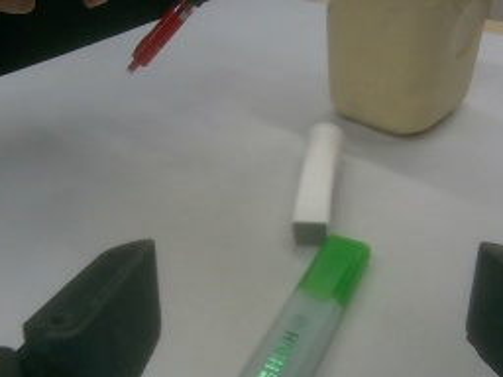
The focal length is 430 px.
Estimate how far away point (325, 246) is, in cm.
21.3
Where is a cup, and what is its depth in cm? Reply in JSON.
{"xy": [403, 59], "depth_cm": 26.0}
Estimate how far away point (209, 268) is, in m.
0.229
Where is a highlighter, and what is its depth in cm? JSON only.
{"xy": [291, 354], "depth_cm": 16.9}
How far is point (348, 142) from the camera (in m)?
0.304
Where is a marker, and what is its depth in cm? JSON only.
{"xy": [317, 181], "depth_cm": 23.9}
